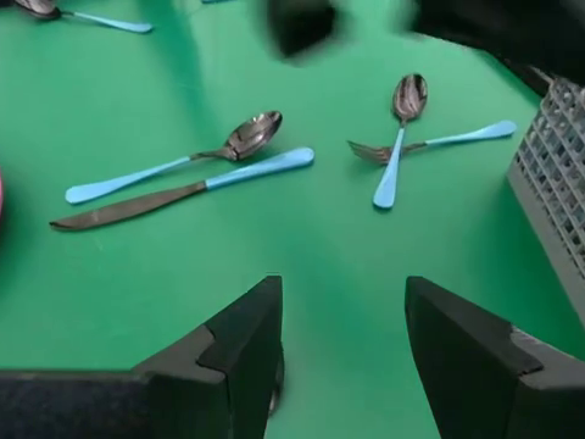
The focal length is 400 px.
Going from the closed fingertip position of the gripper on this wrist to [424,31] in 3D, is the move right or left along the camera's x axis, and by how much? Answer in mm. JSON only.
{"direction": "right", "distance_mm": 36}

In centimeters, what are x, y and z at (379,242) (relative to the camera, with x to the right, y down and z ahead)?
(6.9, 1.8, 31.0)

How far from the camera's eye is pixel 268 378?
0.087 m

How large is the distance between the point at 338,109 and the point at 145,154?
19.6 cm

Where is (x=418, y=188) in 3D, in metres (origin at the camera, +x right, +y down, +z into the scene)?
(0.111, -0.027, 0.341)

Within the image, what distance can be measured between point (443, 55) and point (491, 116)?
0.114 meters

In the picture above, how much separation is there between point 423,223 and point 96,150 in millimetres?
308

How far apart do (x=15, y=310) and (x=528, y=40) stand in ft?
1.121

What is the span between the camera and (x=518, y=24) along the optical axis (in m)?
0.123

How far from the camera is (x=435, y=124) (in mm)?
389

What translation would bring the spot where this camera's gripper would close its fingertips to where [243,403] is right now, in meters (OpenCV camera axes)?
(-0.023, 0.012, -0.043)

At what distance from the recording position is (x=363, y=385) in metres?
0.246

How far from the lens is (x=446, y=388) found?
0.261ft

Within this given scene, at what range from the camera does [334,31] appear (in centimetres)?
15.5

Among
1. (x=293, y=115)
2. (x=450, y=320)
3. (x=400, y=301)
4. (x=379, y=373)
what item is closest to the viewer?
(x=450, y=320)

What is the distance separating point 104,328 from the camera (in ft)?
0.906

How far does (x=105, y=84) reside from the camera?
0.445 m

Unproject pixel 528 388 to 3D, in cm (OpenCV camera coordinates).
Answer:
(3.4, 2.4, 5.5)

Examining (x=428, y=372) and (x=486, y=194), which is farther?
(x=486, y=194)

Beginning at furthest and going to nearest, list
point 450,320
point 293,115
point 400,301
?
point 293,115
point 400,301
point 450,320

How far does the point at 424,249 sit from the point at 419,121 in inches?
6.00

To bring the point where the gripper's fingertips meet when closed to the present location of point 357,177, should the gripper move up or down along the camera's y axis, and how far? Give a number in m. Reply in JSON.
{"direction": "up", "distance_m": 0.056}

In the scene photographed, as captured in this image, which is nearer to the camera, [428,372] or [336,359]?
[428,372]

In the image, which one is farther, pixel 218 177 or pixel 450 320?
pixel 218 177

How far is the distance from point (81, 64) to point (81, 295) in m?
0.312

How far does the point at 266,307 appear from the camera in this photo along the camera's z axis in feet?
0.270

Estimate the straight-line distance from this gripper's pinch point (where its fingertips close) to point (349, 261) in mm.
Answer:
195
